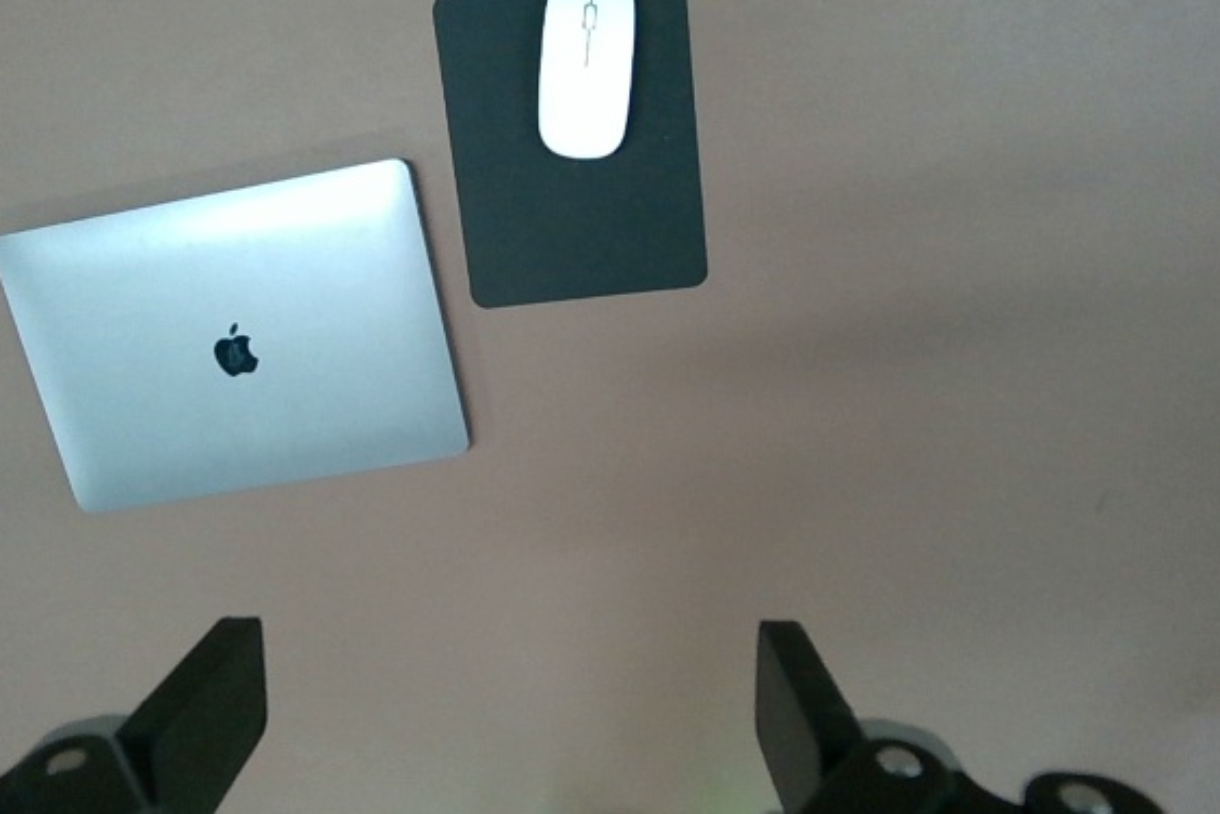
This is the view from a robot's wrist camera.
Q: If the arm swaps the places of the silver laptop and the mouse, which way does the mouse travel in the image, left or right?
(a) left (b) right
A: (a)
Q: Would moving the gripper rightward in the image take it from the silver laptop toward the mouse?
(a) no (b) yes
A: (b)
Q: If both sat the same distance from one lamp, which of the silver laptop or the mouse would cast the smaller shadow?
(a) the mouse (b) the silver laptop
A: (a)
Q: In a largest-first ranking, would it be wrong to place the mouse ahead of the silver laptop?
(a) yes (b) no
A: (a)
